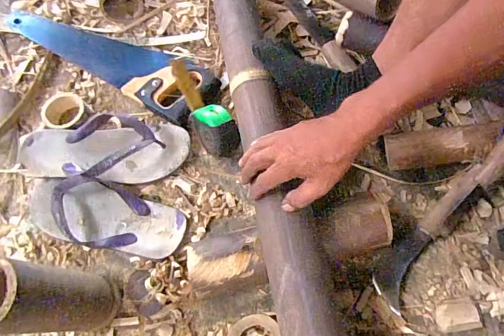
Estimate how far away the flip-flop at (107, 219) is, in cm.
55.7
